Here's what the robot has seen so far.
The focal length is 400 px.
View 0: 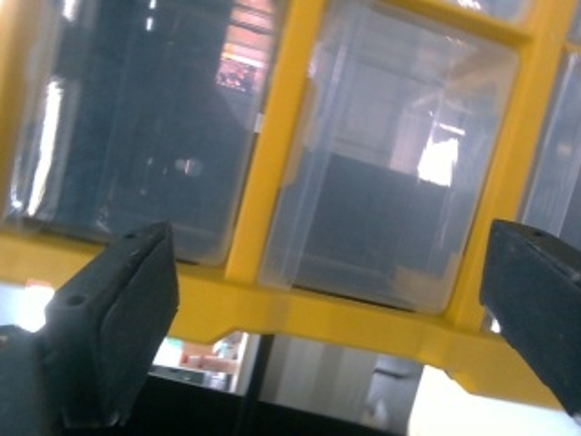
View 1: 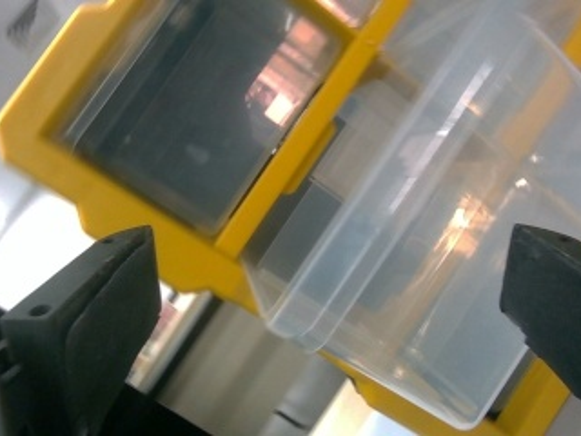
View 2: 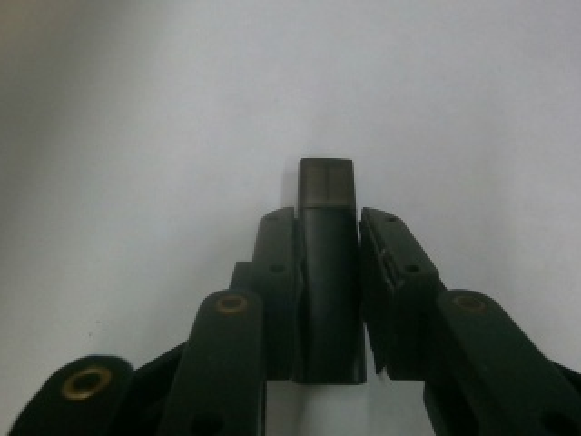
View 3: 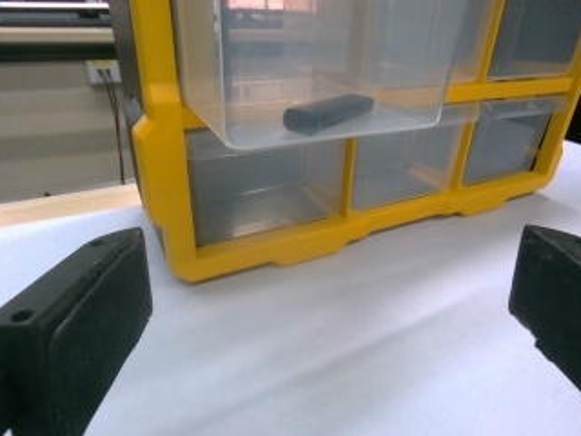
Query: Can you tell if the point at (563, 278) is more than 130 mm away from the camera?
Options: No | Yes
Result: No
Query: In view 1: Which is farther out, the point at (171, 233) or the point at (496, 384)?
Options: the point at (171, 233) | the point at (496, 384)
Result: the point at (171, 233)
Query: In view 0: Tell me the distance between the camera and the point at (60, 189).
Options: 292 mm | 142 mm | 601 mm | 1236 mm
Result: 142 mm
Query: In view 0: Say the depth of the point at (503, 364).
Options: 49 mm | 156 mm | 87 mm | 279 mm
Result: 156 mm
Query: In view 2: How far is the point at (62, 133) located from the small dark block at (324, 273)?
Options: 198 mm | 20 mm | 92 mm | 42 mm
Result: 92 mm
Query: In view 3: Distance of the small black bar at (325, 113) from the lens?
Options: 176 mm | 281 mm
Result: 176 mm
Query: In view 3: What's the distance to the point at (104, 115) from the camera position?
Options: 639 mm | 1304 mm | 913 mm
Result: 1304 mm
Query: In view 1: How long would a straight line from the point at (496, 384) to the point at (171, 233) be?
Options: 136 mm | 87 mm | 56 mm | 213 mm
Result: 136 mm
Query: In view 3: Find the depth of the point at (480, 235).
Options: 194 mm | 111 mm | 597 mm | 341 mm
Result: 341 mm
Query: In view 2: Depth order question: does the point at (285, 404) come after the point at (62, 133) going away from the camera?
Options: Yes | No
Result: No
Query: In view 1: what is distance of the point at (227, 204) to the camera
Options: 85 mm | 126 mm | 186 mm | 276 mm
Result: 186 mm
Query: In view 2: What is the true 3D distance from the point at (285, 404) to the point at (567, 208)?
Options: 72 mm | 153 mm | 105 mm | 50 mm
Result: 105 mm
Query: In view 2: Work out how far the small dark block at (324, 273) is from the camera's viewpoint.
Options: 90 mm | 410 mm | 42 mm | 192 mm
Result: 90 mm
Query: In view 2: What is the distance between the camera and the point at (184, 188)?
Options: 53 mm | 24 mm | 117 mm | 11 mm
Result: 117 mm
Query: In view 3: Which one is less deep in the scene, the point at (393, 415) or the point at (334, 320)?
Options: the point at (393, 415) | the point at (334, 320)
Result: the point at (393, 415)
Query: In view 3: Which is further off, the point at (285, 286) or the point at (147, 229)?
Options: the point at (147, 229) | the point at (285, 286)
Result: the point at (147, 229)
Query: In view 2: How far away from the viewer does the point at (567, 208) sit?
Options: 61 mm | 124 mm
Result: 124 mm
